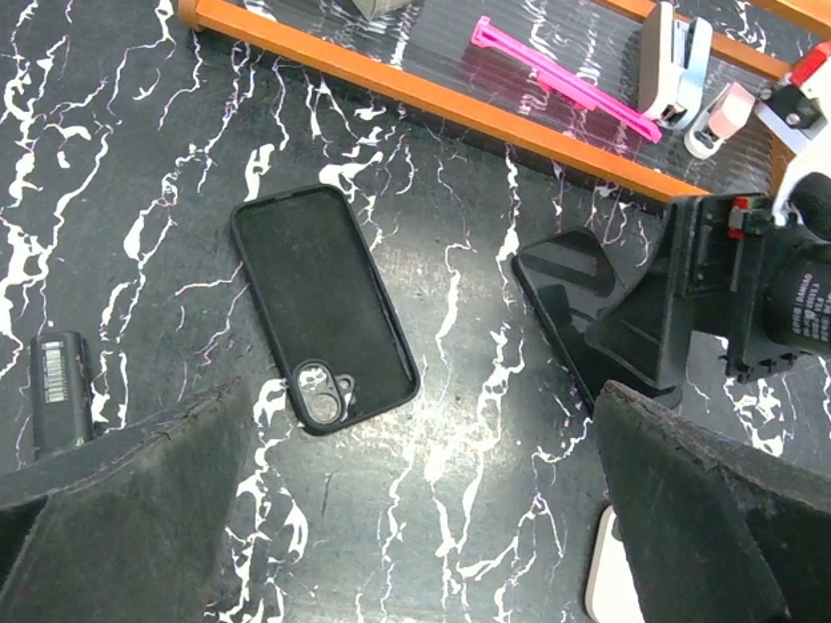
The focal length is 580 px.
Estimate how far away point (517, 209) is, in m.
0.419
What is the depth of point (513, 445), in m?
0.370
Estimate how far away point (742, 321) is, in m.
0.288
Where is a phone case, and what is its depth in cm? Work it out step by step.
Location: (321, 306)
Edges: (280, 193), (367, 418)
Span in pixels = sqrt((367 - 280)^2 + (418 - 193)^2) = 241 px
True span: about 15.3 cm
Depth = focal length * true span / span in pixels = 580 * 15.3 / 241 = 36.8 cm
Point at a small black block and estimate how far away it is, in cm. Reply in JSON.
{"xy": [61, 386], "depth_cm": 30.0}
